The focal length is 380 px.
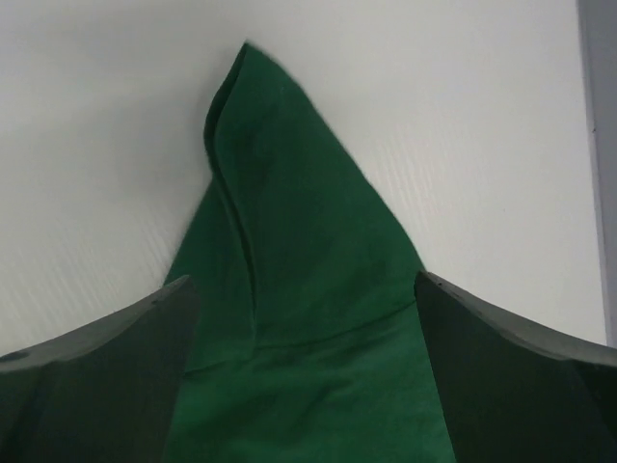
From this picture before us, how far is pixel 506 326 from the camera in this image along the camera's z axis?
89 mm

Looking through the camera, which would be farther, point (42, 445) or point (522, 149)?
point (522, 149)

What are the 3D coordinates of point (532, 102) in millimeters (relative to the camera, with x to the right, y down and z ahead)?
(186, -111, 310)

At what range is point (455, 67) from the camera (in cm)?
29.4

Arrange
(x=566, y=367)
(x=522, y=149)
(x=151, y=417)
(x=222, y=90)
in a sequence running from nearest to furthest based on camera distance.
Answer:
(x=566, y=367) → (x=151, y=417) → (x=222, y=90) → (x=522, y=149)

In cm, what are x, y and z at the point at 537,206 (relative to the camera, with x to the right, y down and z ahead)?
(20.2, -2.6, 33.2)

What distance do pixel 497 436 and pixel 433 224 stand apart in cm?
24.0

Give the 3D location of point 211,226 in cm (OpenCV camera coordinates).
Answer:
(-6.5, -0.7, 25.1)

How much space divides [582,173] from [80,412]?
0.400 meters

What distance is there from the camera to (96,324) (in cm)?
9.6

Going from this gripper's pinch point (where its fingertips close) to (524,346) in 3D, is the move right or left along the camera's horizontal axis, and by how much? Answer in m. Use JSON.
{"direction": "right", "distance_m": 0.045}

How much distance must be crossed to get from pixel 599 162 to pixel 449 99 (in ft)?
0.495

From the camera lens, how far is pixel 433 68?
0.953 ft

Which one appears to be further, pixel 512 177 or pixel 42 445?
pixel 512 177

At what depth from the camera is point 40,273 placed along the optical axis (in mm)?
244

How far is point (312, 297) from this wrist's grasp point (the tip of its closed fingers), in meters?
0.120

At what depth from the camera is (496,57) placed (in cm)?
30.0

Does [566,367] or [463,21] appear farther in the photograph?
[463,21]

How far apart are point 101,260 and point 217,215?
83 millimetres

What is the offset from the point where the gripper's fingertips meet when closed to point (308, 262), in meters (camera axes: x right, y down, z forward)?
(0.001, 0.001, 0.115)

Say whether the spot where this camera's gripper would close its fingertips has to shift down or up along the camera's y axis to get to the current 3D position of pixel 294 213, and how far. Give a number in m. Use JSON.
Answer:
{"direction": "up", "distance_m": 0.033}

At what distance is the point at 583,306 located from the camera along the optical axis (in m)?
0.359

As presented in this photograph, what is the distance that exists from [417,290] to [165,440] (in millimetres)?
103

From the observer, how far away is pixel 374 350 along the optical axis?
0.901 ft

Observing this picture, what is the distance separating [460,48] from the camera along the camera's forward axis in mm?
293

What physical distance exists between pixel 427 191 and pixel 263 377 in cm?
19.2

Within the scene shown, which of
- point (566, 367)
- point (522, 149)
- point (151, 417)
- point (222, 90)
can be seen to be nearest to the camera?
point (566, 367)
